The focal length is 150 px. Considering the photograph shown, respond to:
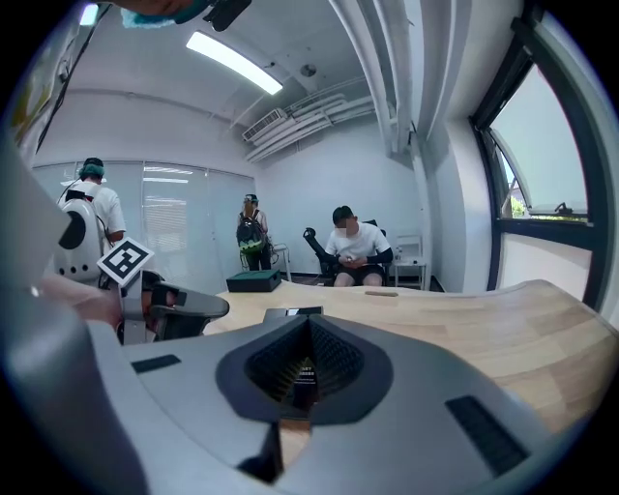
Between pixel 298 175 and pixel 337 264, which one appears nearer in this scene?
pixel 337 264

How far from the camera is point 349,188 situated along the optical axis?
225.8 cm

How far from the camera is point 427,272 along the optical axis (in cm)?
148.3

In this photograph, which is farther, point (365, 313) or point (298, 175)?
point (298, 175)

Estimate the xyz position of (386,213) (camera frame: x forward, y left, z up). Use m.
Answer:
(2.033, -1.146, 0.470)

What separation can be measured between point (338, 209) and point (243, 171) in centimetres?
271.8

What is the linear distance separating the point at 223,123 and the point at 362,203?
3269 millimetres

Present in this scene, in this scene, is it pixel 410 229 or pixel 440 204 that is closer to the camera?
pixel 440 204

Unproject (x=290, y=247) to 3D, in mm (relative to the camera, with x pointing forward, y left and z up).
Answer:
(3027, 410, -75)

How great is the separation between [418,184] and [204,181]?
3.287m

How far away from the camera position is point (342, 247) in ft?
4.420

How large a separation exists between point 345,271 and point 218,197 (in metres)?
2.586

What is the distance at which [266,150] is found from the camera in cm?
256.2

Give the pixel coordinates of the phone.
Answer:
(293, 312)

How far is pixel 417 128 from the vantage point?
1.148 m

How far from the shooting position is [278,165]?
9.575 feet

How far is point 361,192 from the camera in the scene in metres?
2.175

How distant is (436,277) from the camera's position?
166.3 centimetres
